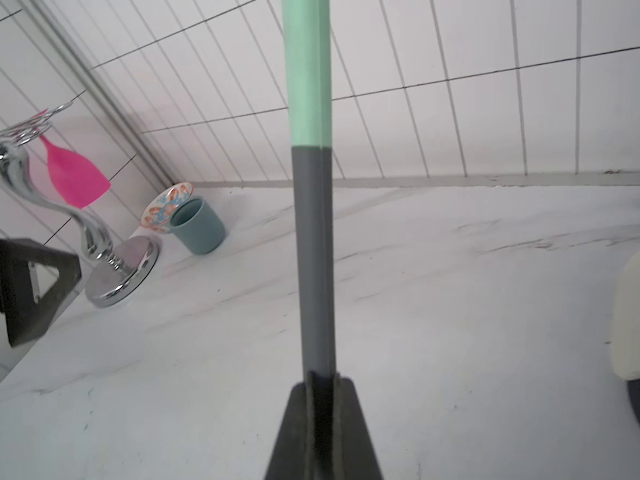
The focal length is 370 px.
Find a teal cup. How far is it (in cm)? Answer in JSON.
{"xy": [196, 225], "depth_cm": 61.0}
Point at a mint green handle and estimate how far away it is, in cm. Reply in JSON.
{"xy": [311, 127], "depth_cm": 7.0}
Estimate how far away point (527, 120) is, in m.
0.448
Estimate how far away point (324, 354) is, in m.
0.084
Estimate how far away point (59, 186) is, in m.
0.672
